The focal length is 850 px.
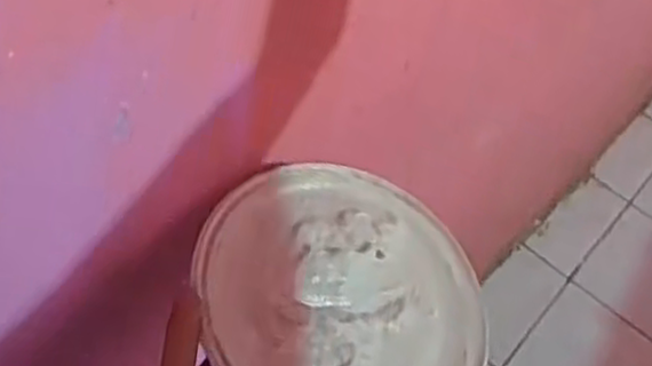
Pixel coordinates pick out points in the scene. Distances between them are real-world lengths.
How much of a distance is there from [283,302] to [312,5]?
165 mm

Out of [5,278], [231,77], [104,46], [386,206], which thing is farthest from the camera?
[386,206]

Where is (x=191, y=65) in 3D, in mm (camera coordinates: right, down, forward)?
(-66, -57, 409)

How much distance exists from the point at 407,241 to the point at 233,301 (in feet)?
0.403

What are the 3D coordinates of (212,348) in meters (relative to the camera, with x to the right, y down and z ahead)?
(-0.060, 0.087, 0.452)

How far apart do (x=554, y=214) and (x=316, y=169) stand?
5.192 ft

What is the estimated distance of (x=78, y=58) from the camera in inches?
13.27

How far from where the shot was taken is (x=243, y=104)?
0.469m

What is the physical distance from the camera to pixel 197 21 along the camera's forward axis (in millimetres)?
388

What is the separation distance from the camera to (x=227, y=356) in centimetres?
45.0

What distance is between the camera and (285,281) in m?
0.485

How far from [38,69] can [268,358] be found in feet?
0.688

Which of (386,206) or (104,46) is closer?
(104,46)

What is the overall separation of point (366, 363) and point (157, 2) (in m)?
0.234

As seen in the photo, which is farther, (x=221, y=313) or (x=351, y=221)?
(x=351, y=221)

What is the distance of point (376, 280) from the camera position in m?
0.515

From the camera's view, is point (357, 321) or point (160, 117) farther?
point (357, 321)

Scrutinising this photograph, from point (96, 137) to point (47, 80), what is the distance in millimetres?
57

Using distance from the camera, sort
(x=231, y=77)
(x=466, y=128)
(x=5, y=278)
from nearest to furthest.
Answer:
(x=5, y=278), (x=231, y=77), (x=466, y=128)

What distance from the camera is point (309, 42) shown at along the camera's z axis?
1.574 ft

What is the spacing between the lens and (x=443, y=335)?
51.1cm

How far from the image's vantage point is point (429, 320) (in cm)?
51.4

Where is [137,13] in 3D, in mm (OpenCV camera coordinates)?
(-78, -71, 346)
